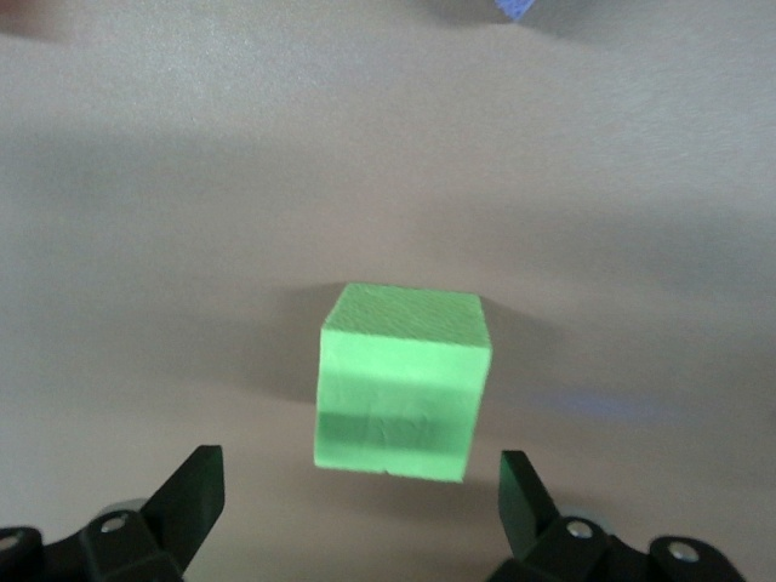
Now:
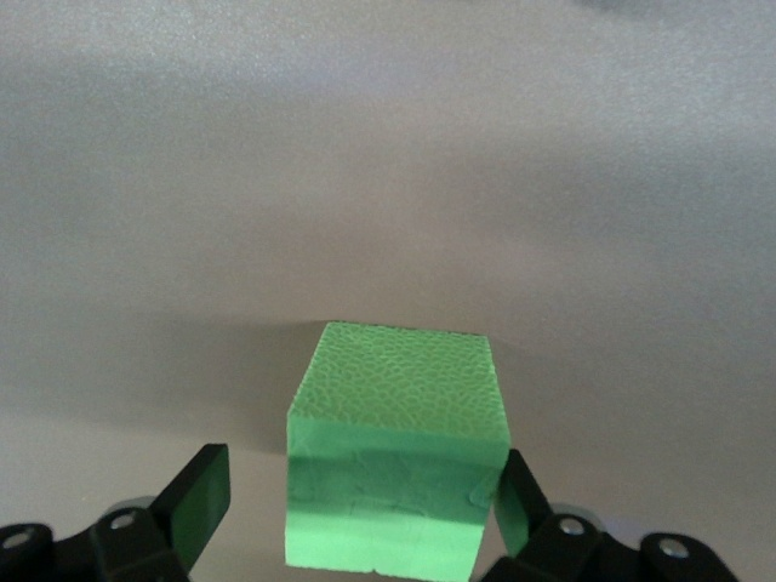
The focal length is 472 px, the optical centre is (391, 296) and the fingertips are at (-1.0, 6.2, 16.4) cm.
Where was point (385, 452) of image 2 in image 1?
[396, 360]
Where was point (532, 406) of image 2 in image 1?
[517, 356]
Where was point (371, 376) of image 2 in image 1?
[384, 312]
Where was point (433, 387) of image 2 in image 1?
[433, 320]
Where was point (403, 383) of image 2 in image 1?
[409, 317]
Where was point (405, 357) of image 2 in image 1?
[411, 303]
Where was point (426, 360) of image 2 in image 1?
[428, 306]
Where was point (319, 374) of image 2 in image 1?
[343, 309]
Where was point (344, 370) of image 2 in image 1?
[363, 308]
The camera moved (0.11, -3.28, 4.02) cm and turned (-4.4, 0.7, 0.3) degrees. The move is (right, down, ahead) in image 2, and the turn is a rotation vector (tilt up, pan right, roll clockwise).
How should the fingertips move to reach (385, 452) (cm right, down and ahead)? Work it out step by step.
Same point in image 1: (396, 360)
Lens distortion: small
Corrected for the turn = (396, 360) rotated by (4.4, -0.7, -0.3) degrees = (390, 323)
Shift in y = 323 - 452 = -129 px
Pixels from centre = 323 - 296 = 27 px
Depth = (focal length * move down - pixels from centre * move ahead) / shift = (472 * (-3.28) - 27 * 4.02) / (-129) = (-1548.16 - 108.54) / (-129) = -1656.7 / (-129) = 12.8 cm
Right of the camera = (x - centre x) * depth / focal length = (385 - 391) * 12.8 / 472 = -0.2 cm
Down from the camera = (y - centre y) * depth / focal length = (452 - 296) * 12.8 / 472 = 4.2 cm
Offset = (right, down, depth) - fingertips = (-0.2, 4.2, 12.8) - (-1.0, 6.2, 16.4) = (0.8, -2.0, -3.6) cm
Between the fingers? no
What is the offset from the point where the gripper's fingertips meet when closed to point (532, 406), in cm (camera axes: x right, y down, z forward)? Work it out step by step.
Same point in image 1: (517, 356)
Lens distortion: small
Corrected for the turn = (517, 356) rotated by (4.4, -0.7, -0.3) degrees = (510, 319)
Shift in y = 319 - 406 = -87 px
Pixels from centre = 319 - 296 = 23 px
Depth = (focal length * move down - pixels from centre * move ahead) / shift = (472 * (-3.28) - 23 * 4.02) / (-87) = (-1548.16 - 92.46) / (-87) = -1640.62 / (-87) = 18.9 cm
Right of the camera = (x - centre x) * depth / focal length = (532 - 391) * 18.9 / 472 = 5.6 cm
Down from the camera = (y - centre y) * depth / focal length = (406 - 296) * 18.9 / 472 = 4.4 cm
Offset = (right, down, depth) - fingertips = (5.6, 4.4, 18.9) - (-1.0, 6.2, 16.4) = (6.6, -1.8, 2.5) cm
Between the fingers? no
